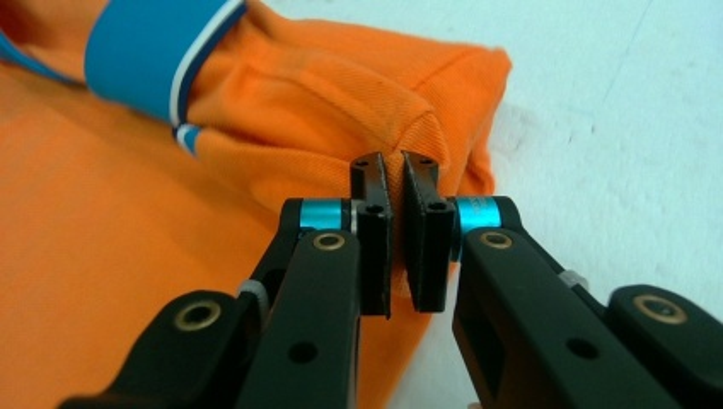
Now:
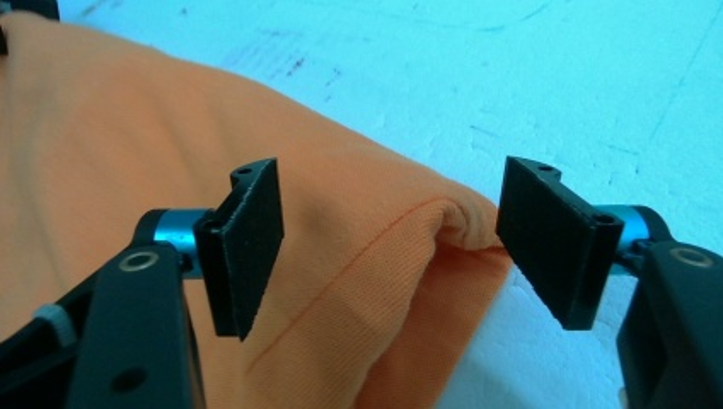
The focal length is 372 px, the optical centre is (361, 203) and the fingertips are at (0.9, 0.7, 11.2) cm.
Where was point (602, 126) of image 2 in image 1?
[561, 89]
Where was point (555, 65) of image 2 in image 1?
[516, 32]
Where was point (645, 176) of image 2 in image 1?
[599, 134]
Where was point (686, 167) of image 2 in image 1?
[633, 127]
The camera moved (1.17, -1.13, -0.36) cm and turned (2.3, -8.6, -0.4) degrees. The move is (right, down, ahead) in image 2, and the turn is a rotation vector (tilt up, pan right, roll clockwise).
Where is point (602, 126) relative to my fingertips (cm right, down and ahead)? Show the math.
Same point in image 1: (561, 89)
Lens distortion: small
With the camera's turn undone = (561, 89) rotated by (-2.3, 8.6, 0.4) degrees = (638, 96)
Parallax in x = 638 - 602 = 36 px
Pixels from centre = 638 - 361 = 277 px
Depth = (focal length * move right - pixels from centre * move ahead) / parallax = (372 * 1.17 - 277 * (-0.36)) / 36 = (435.24 - (-99.72)) / 36 = 534.96 / 36 = 14.9 cm
Right of the camera = (x - centre x) * depth / focal length = (602 - 361) * 14.9 / 372 = 9.7 cm
Down from the camera = (y - centre y) * depth / focal length = (126 - 203) * 14.9 / 372 = -3.1 cm
From the fingertips = (right, down, depth) - fingertips = (9.7, -3.1, 14.9) - (0.9, 0.7, 11.2) = (8.8, -3.8, 3.7) cm
Between the fingers? no
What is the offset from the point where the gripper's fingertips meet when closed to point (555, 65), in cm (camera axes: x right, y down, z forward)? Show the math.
Same point in image 1: (516, 32)
Lens distortion: small
With the camera's turn undone = (516, 32) rotated by (-2.3, 8.6, 0.4) degrees = (584, 39)
Parallax in x = 584 - 555 = 29 px
Pixels from centre = 584 - 361 = 223 px
Depth = (focal length * move right - pixels from centre * move ahead) / parallax = (372 * 1.17 - 223 * (-0.36)) / 29 = (435.24 - (-80.28)) / 29 = 515.52 / 29 = 17.8 cm
Right of the camera: about 9.4 cm
Down from the camera: about -6.7 cm
From the fingertips = (right, down, depth) - fingertips = (9.4, -6.7, 17.8) - (0.9, 0.7, 11.2) = (8.5, -7.4, 6.6) cm
Between the fingers? no
